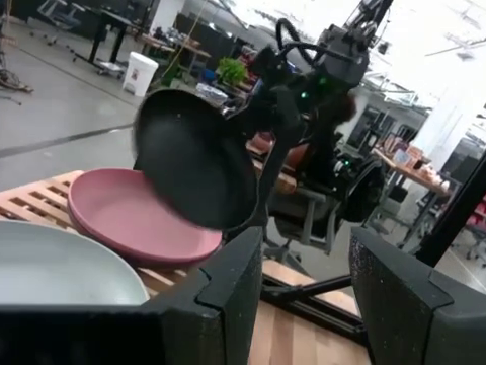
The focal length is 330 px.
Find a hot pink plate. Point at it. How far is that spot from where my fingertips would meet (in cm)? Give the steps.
Where the fingertips would meet: at (311, 242), depth ≈ 11.0 cm
Hot pink plate: at (117, 211), depth ≈ 43.5 cm
Forward = object depth - fingertip depth = 43.5 - 11.0 = 32.5 cm
Right of the fingertips ≈ -22.7 cm
Down from the fingertips ≈ 1.6 cm
Total distance = √(forward² + right² + down²) = √(32.5² + (-22.7)² + 1.6²) = 39.7 cm
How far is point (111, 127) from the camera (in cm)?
382.1
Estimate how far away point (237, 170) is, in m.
0.455
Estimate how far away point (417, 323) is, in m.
0.064
